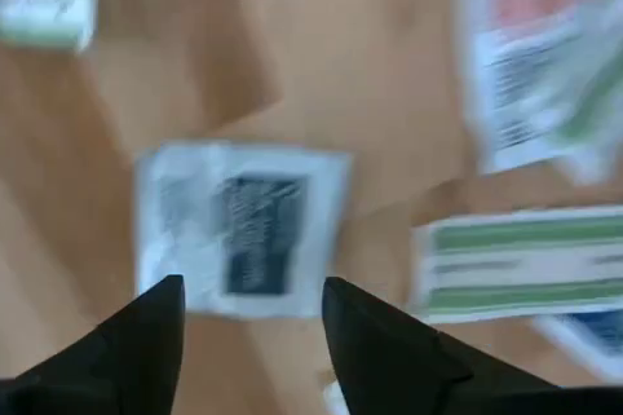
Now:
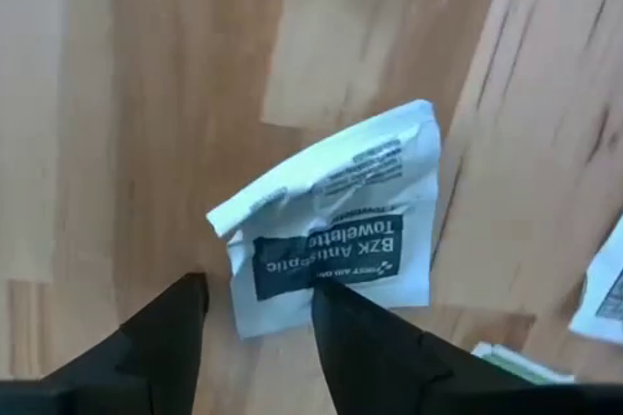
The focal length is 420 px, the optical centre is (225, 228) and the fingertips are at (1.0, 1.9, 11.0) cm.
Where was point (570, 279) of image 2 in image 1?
[459, 137]
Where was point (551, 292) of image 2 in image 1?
[453, 156]
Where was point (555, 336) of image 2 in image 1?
[485, 184]
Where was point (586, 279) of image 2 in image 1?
[470, 128]
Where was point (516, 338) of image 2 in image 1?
[454, 202]
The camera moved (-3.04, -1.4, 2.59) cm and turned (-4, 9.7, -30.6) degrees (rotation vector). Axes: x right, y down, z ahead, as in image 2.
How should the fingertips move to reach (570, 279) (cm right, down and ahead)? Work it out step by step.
Match in image 1: (459, 137)
Lens distortion: small
Without the rotation = (459, 137) rotated by (4, -9.7, 30.6) degrees = (397, 221)
Disparity in x = 397 − 570 = -173 px
Pixels from centre = 397 − 225 = 172 px
Depth = (focal length × move right − pixels from centre × move ahead) / disparity = (420 × (-3.04) − 172 × 2.59) / (-173) = (-1276.8 − 445.48) / (-173) = -1722.28 / (-173) = 10.0 cm
Right of the camera = (x − centre x) × depth / focal length = (570 − 225) × 10.0 / 420 = 8.2 cm
Down from the camera = (y − centre y) × depth / focal length = (279 − 228) × 10.0 / 420 = 1.2 cm
Offset = (right, down, depth) − fingertips = (8.2, 1.2, 10.0) − (1.0, 1.9, 11.0) = (7.2, -0.7, -1.0) cm
Would closing now pinch that exact spot? no
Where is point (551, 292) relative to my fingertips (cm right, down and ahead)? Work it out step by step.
Match in image 1: (453, 156)
Lens distortion: small
Without the rotation = (453, 156) rotated by (4, -9.7, 30.6) degrees = (383, 234)
Disparity in x = 383 − 551 = -168 px
Pixels from centre = 383 − 225 = 158 px
Depth = (focal length × move right − pixels from centre × move ahead) / disparity = (420 × (-3.04) − 158 × 2.59) / (-168) = (-1276.8 − 409.22) / (-168) = -1686.02 / (-168) = 10.0 cm
Right of the camera ≈ 7.9 cm
Down from the camera ≈ 1.6 cm
Offset = (right, down, depth) − fingertips = (7.9, 1.6, 10.0) − (1.0, 1.9, 11.0) = (6.9, -0.3, -1.0) cm
Would closing now pinch that exact spot? no
